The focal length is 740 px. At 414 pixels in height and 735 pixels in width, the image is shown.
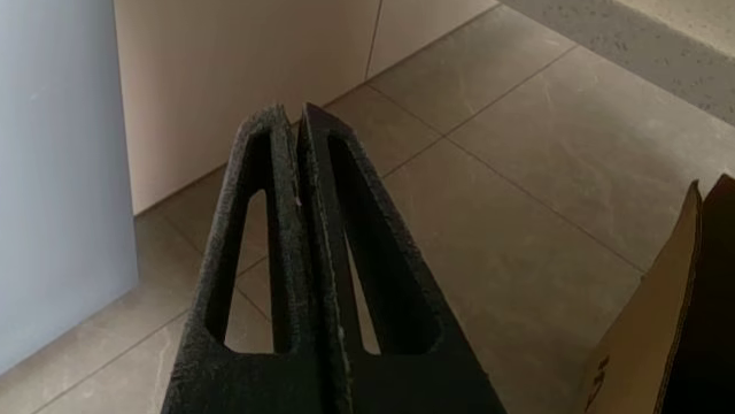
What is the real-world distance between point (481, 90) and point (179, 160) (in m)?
0.769

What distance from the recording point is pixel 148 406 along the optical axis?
3.714 feet

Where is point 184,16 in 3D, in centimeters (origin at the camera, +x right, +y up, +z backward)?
(-26.4, 27.5, -104.0)

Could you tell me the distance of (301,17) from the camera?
1.263 m

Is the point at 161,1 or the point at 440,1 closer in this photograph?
the point at 161,1

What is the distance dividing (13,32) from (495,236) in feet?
3.183

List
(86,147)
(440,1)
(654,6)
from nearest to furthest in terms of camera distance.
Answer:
1. (654,6)
2. (86,147)
3. (440,1)

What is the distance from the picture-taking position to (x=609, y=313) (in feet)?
4.523

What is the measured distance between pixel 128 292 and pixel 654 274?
2.664ft

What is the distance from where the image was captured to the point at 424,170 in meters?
1.548

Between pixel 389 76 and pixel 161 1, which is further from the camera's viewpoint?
pixel 389 76

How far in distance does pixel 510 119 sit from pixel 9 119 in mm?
1134

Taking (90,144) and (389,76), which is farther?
(389,76)

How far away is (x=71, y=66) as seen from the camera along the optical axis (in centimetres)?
83.7

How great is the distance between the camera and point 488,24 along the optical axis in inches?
75.09

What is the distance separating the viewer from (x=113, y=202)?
3.426 feet

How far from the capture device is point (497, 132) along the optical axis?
1650 mm

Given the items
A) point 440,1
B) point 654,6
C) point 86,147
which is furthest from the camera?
point 440,1

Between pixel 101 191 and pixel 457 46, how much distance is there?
107.2 cm

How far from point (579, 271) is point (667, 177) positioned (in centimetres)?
34.0

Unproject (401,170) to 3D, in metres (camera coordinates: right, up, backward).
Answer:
(0.062, 0.074, -1.535)

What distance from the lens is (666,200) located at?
1574mm

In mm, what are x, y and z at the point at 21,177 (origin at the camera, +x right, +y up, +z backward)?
(-432, 35, -877)
